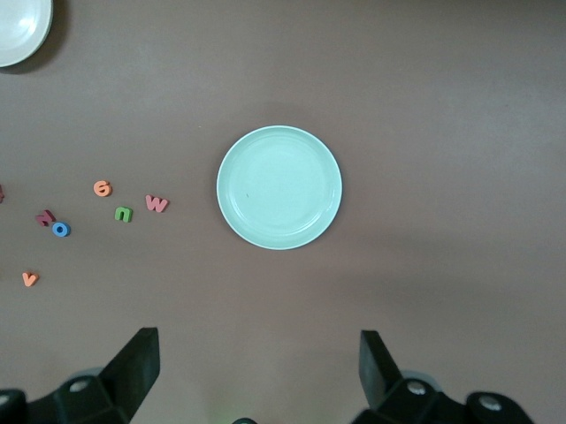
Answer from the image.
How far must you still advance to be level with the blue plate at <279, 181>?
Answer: 41.0 centimetres
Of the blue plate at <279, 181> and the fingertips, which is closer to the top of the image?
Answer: the blue plate at <279, 181>
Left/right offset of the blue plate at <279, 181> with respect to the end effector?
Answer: right: 0.6 centimetres
